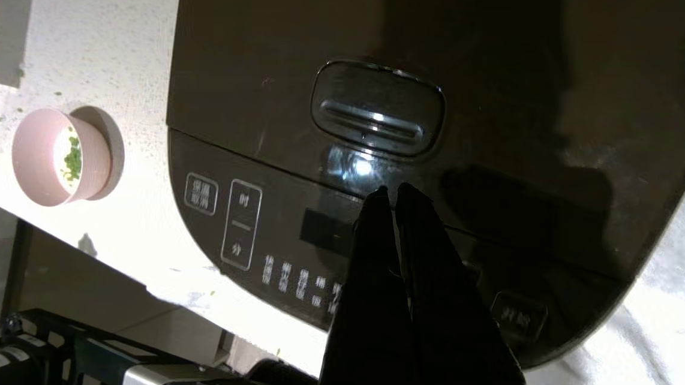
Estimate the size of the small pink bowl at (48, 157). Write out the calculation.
Actual size ≈ 12.1 cm
Edge pixels: (13, 165), (107, 144)
Size in the image = √((107 - 13)² + (165 - 144)²) = 96 px
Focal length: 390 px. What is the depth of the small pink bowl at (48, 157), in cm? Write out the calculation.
Distance = focal length · actual size / size in the image = 390 · 12.1 / 96 = 49.2 cm
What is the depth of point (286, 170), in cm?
18.6
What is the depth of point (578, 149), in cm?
14.5
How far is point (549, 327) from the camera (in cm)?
16.2
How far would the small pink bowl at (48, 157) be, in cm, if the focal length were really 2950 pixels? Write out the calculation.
Distance = focal length · actual size / size in the image = 2950 · 12.1 / 96 = 371.8 cm
